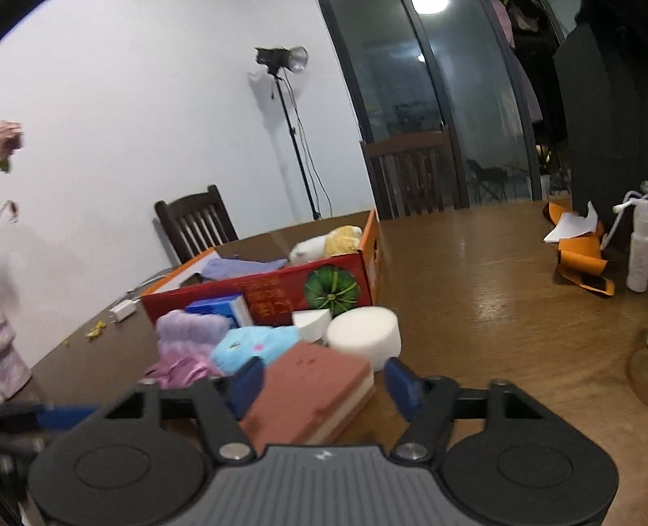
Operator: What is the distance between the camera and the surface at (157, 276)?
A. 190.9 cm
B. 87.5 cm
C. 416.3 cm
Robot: B
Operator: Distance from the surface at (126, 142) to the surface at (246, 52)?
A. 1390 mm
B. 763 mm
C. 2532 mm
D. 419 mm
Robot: A
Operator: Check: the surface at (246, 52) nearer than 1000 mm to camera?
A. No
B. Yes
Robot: A
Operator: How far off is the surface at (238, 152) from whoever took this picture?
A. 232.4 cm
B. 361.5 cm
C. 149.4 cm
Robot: C
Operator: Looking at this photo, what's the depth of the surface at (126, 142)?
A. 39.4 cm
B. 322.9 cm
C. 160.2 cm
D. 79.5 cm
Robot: D
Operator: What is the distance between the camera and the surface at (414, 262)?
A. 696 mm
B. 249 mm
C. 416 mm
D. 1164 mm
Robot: C
